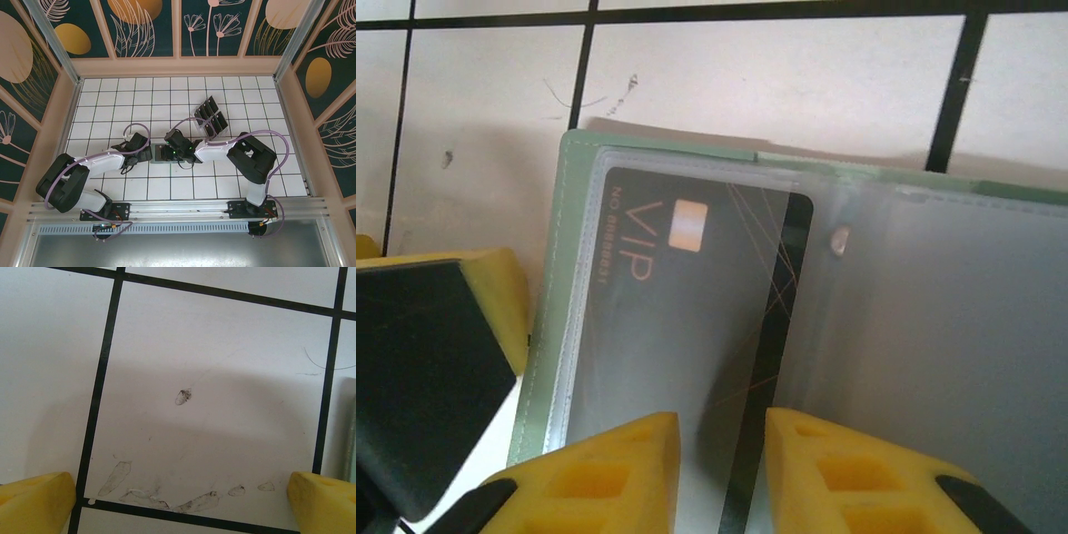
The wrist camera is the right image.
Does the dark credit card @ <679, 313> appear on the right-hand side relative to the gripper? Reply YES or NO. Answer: NO
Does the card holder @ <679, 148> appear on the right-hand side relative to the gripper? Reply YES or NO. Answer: NO
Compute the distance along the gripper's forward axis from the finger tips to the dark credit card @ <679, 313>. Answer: About 0.9 inches
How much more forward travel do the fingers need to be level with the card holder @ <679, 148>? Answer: About 1.7 inches
